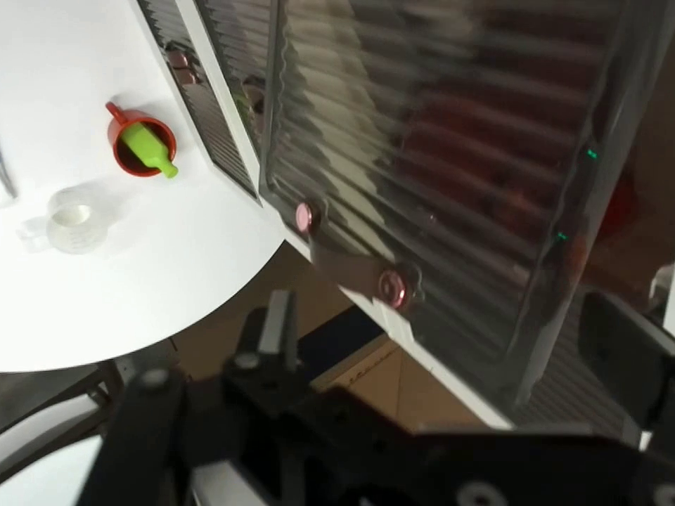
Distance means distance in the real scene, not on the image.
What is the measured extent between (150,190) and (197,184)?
8.3cm

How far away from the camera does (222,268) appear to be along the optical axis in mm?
1045

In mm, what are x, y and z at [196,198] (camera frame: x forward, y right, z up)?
(952, -260, 101)

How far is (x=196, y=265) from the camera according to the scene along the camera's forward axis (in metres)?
1.011

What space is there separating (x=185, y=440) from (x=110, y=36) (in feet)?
2.691

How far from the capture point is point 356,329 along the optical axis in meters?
1.443

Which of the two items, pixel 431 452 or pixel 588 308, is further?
pixel 588 308

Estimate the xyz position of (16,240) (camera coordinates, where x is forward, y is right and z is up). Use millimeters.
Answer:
(822, -511, 20)

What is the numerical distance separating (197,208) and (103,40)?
0.315 m

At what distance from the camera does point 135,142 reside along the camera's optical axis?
795 mm

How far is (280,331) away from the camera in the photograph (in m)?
0.130

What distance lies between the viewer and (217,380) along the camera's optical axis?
0.116 m

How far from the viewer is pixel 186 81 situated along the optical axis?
746 millimetres

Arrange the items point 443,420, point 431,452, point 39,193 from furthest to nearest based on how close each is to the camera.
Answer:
point 443,420 > point 39,193 > point 431,452

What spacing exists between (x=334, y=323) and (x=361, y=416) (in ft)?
4.595

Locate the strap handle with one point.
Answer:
(348,270)

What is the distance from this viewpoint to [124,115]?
0.800 metres

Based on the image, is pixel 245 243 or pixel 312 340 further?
pixel 312 340
